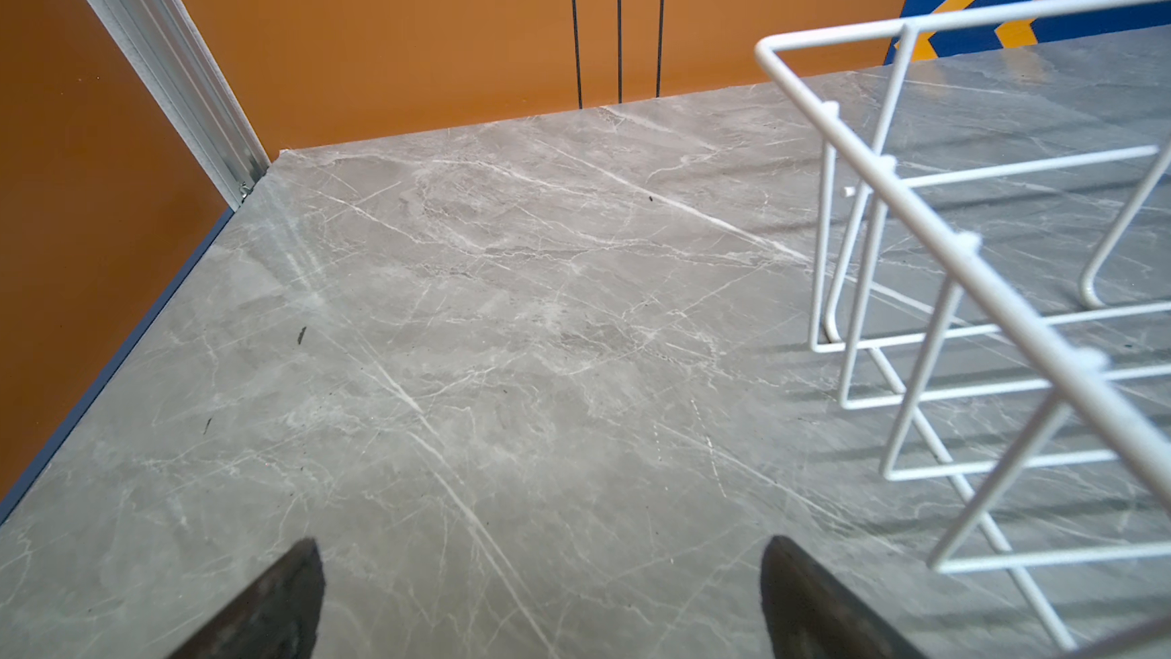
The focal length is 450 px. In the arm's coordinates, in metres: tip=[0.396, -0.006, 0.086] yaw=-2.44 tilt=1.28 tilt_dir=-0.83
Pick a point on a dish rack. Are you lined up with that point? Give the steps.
Dish rack: at (1076, 377)
Where the gripper would land if lowered straight down: (566, 654)
Error right in the image ≈ 0.076 m
Error up in the image ≈ 0.003 m
Image right, in the arm's axes = (cos(yaw), sin(yaw)) = (cos(-2.44), sin(-2.44)) = (-0.764, -0.645)
Image up, in the arm's axes = (-sin(yaw), cos(yaw)) = (0.645, -0.764)
Move = error right × image right + error up × image up = 0.076 × (-0.764, -0.645) + 0.003 × (0.645, -0.764) = (-0.056, -0.051) m
New position = tip + move = (0.396, -0.006) + (-0.056, -0.051) = (0.340, -0.057) m
Distance to move = √((-0.056)² + (-0.051)²) = 0.076 m
Lined up (within 0.02 m)? 0.076 ≥ 0.02, so no
